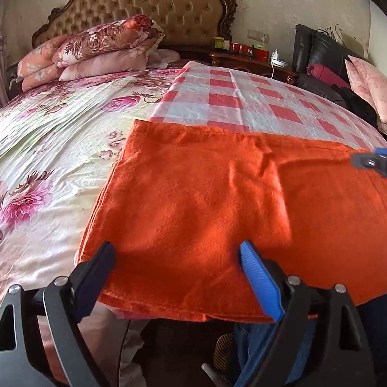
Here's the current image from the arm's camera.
Prompt: Which one is more distant from the lens: the orange pants at (238, 202) or the point at (150, 55)?
Response: The point at (150, 55) is farther.

Prompt: Which is nearer in depth, the point at (206, 211) or the red-and-white checked cloth at (252, 98)?
Response: That's the point at (206, 211).

Prompt: What's the camera depth reading for the nightstand at (252, 63)? Roughly is fine.
Response: It's about 86cm away.

Prompt: Which one is more distant from the lens: the point at (90, 102) or the floral bedsheet at (29, 167)?
Response: That's the point at (90, 102).

Prompt: Between the point at (212, 212) and the point at (138, 343), what's closest to the camera?
Response: the point at (212, 212)

Prompt: What's the camera's distance to the point at (129, 202)? Roughly is fine.
Response: 13cm from the camera.

